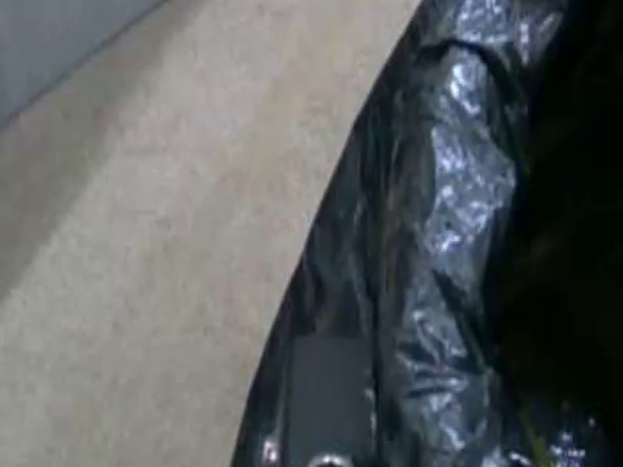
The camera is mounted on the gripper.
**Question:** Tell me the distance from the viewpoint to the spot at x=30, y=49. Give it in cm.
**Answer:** Approximately 59.3 cm

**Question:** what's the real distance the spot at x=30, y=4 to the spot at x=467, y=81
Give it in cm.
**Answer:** Approximately 54.2 cm

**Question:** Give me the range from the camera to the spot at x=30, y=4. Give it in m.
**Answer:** Approximately 0.573 m

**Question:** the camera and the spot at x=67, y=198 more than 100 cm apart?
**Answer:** No

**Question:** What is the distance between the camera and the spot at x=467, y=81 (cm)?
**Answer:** Approximately 12.2 cm

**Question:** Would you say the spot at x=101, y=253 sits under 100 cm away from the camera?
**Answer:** Yes

